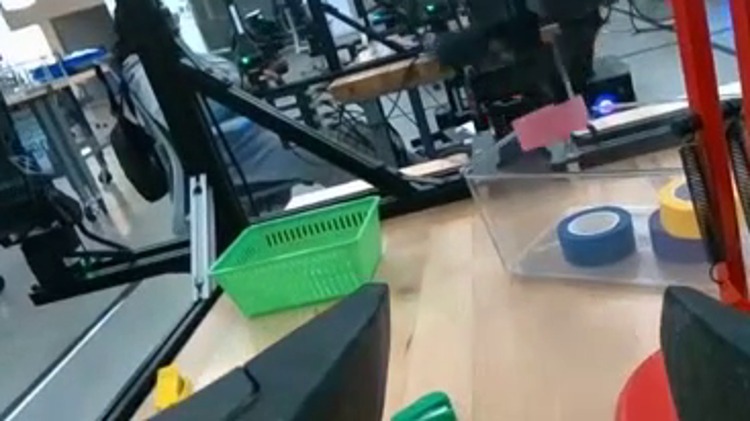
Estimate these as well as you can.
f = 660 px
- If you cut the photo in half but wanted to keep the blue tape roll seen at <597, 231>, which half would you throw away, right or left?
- left
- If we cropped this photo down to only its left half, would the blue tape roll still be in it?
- no
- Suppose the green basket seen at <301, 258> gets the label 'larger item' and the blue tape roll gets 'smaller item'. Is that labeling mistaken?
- no
